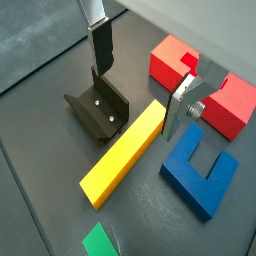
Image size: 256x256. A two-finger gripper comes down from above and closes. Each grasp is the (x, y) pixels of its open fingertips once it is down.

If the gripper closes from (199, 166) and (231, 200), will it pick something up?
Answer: Yes

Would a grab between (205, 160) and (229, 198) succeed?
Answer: Yes

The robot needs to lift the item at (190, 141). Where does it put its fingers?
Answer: [[176, 206], [196, 166]]

